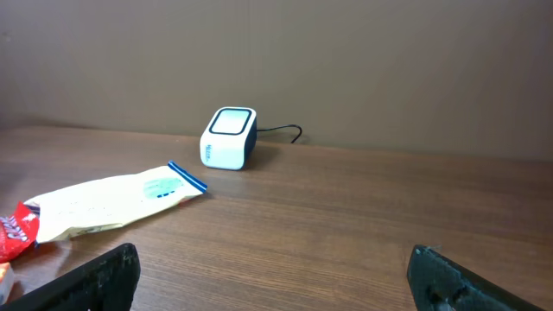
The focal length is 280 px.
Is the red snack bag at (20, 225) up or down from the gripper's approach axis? Down
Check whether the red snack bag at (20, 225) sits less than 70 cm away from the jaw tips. Yes
